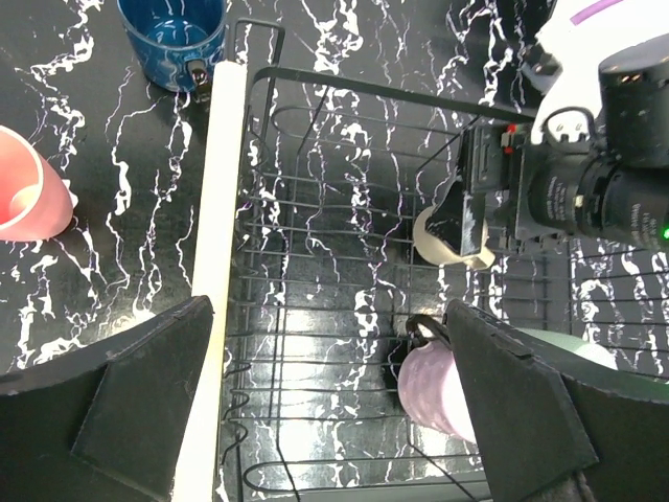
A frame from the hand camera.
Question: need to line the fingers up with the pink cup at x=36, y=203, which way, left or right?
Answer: left

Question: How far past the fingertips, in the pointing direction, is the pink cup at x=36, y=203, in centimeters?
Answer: 12.9 cm

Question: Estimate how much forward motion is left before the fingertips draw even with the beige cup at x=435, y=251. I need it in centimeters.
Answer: 18.8 cm

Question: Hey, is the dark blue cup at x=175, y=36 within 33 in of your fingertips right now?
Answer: yes

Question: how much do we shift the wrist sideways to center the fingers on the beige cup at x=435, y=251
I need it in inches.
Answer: 4.0 in right

